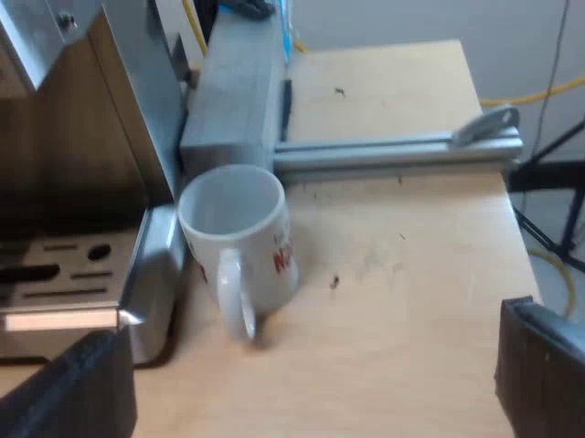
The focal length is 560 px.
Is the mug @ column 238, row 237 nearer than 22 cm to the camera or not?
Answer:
no
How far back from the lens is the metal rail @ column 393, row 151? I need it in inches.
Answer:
It's about 21.3 in away.
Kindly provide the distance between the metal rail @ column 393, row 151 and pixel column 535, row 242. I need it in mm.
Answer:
It's about 1075 mm.
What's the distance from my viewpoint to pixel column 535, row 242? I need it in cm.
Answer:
147.3 cm, roughly.
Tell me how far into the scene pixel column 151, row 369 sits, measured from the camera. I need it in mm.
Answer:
It's about 433 mm away.
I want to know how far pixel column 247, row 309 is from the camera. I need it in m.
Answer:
Roughly 0.417 m.
